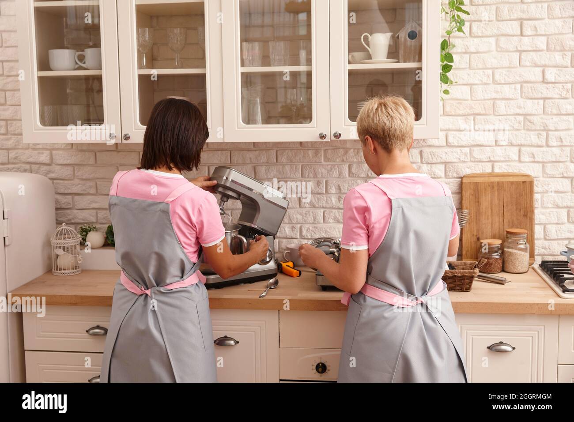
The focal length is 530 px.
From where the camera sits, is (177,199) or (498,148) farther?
(498,148)

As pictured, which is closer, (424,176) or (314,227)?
(424,176)

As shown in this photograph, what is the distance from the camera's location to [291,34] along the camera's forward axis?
7.14ft

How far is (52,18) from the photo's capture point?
227 centimetres

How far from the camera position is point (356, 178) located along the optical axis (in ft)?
8.42

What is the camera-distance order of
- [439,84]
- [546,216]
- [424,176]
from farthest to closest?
1. [546,216]
2. [439,84]
3. [424,176]

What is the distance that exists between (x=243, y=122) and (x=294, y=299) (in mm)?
764

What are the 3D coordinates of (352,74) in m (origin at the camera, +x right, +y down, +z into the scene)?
(0.26, -0.56, 2.15)

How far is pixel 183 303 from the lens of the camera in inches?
70.5

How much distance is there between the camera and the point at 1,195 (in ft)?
7.03

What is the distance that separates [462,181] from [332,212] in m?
0.63

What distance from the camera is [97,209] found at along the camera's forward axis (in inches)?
106

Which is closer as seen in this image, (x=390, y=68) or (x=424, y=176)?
(x=424, y=176)

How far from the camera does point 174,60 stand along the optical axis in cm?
224

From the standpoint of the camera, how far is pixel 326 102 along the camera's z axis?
214 cm

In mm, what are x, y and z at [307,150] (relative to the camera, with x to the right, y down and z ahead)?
(101, -291, 2561)

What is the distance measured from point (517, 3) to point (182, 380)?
7.01 feet

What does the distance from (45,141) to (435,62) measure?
167cm

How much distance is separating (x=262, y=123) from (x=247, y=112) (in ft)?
0.25

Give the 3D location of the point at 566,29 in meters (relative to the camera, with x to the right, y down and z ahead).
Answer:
(1.25, -0.81, 2.38)

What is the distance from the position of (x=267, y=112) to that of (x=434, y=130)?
0.69 meters

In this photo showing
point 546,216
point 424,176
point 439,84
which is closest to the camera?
point 424,176

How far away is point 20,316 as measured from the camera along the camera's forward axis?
216cm
